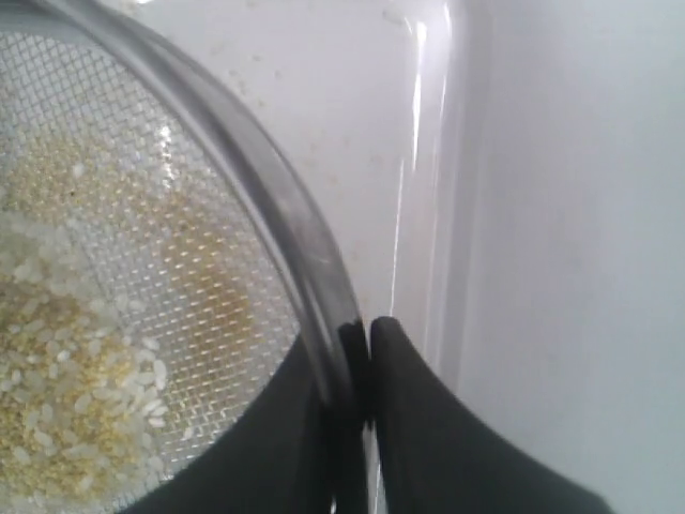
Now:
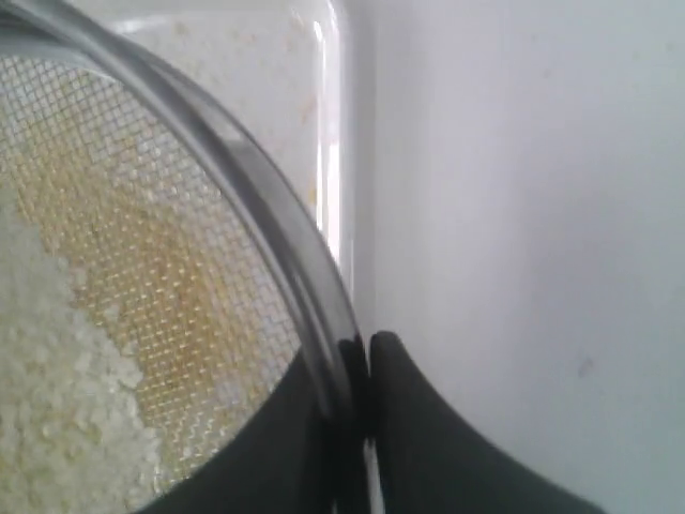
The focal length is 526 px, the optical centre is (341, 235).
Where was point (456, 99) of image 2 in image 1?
[579, 129]
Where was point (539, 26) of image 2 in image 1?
out of view
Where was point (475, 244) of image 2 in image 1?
[585, 309]
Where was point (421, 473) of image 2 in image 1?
on the gripper
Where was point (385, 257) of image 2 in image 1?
[472, 313]
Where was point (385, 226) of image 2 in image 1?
[475, 276]
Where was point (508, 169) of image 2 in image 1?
[637, 223]
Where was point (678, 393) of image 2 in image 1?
out of view
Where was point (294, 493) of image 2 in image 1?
on the gripper
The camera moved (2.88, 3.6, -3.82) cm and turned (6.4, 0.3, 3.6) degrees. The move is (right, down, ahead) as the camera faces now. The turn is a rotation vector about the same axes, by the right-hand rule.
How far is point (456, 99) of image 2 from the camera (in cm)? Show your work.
Match in image 1: (579, 129)
Lens distortion: small
Corrected for the turn = (579, 129) rotated by (-6.4, -0.3, -3.6) degrees = (566, 175)
Shift in x = 566 - 456 = 110 px
Pixels from centre = 566 - 341 = 225 px
Depth = (focal length × move right - pixels from centre × move ahead) / shift = (526 × 2.88 - 225 × (-3.82)) / 110 = (1514.88 - (-859.5)) / 110 = 2374.38 / 110 = 21.6 cm
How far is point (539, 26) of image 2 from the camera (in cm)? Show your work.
Match in image 1: out of view, so can't triangulate
Depth ≈ 21.2 cm
